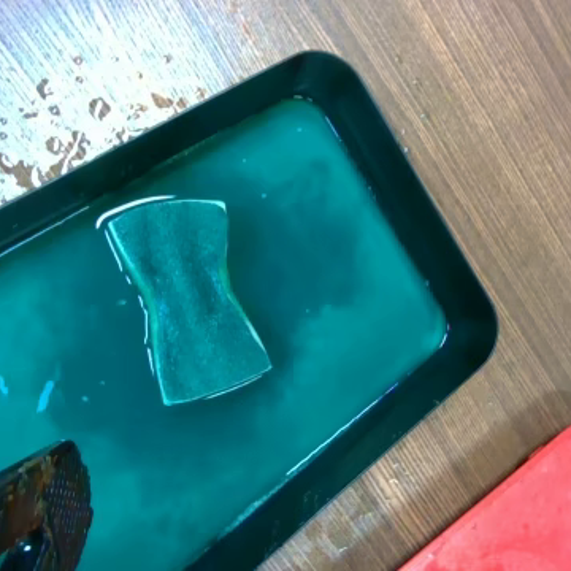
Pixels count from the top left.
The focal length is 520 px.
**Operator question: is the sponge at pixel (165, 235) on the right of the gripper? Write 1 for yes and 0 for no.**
0

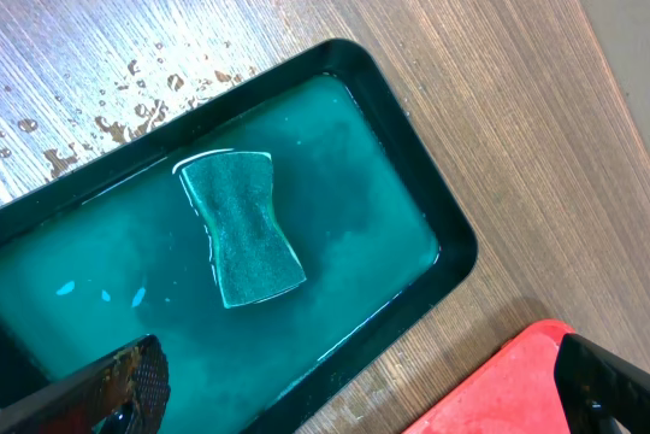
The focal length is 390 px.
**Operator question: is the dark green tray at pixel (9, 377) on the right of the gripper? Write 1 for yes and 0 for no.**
0

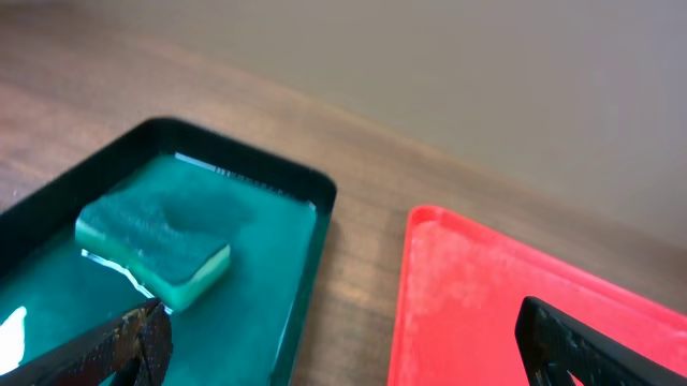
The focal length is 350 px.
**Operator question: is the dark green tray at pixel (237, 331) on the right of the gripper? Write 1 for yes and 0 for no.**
0

